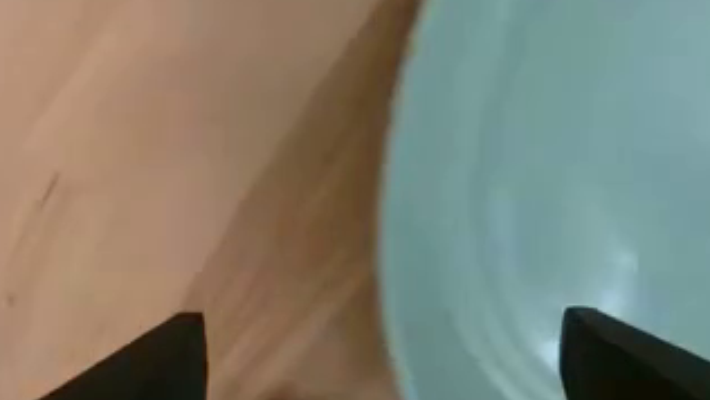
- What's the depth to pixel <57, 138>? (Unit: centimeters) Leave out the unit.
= 15.5
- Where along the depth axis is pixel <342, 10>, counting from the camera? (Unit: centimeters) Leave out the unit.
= 17.0
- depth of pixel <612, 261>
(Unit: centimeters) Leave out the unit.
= 21.7
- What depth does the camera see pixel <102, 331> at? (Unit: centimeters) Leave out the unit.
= 17.1
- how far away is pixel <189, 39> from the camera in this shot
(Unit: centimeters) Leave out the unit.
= 15.9
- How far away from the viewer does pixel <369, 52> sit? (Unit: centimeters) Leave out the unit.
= 17.7
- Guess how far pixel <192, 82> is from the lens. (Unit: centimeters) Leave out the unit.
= 16.2
